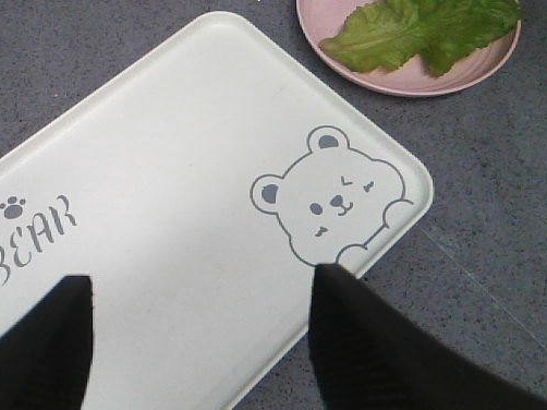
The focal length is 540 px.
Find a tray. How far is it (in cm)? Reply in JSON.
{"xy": [195, 187], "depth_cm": 43.6}
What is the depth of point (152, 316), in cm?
39.3
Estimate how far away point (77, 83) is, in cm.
48.5
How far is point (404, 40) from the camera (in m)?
0.474
